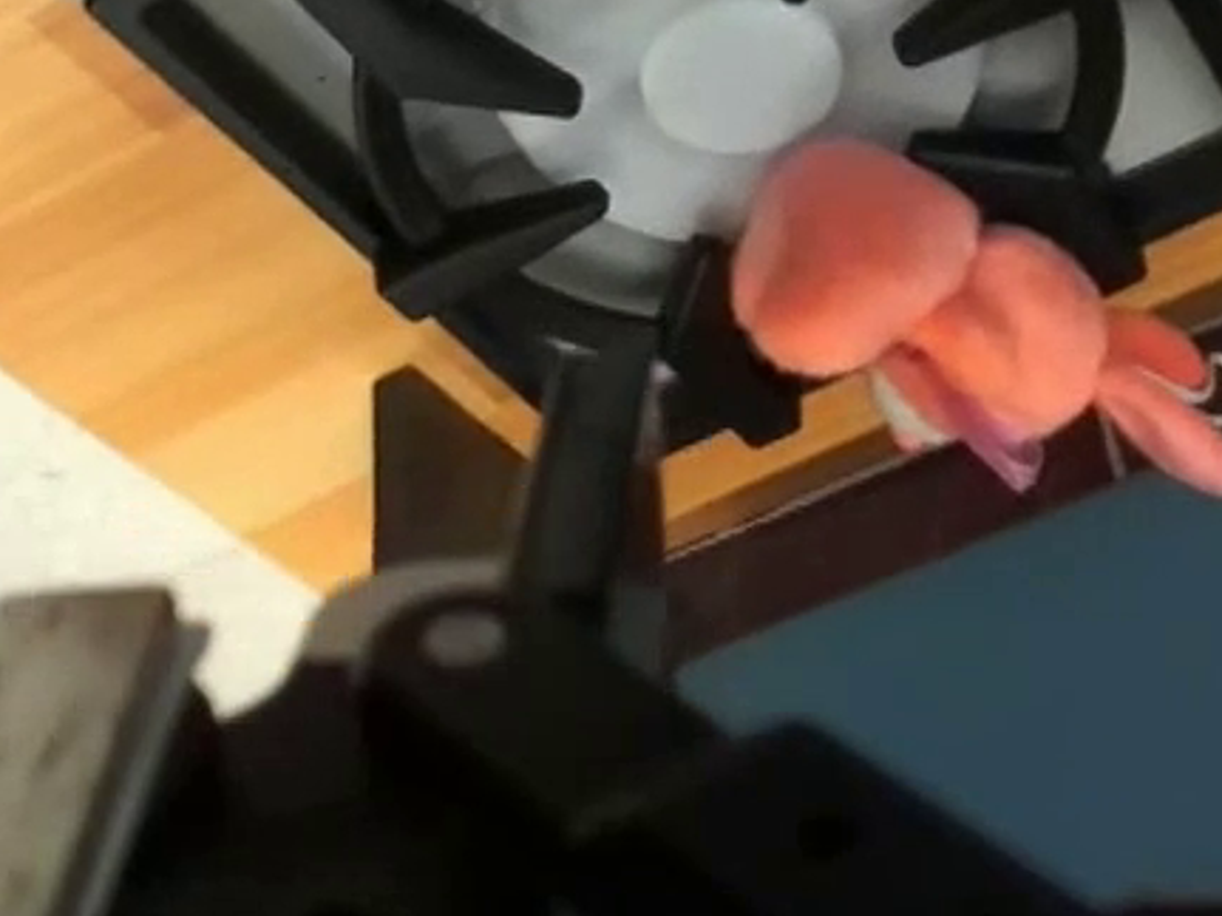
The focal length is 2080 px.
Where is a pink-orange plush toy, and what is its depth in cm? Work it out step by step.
Location: (925, 299)
Edges: (936, 441), (1053, 243)
Size in the image = √((1053 - 936)² + (441 - 243)²) = 230 px
Physical size ≈ 3.5 cm
Depth = focal length · physical size / size in the image = 2080 · 3.5 / 230 = 31.7 cm
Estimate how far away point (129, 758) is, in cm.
10.1
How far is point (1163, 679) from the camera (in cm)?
33.9
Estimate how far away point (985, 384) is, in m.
0.308
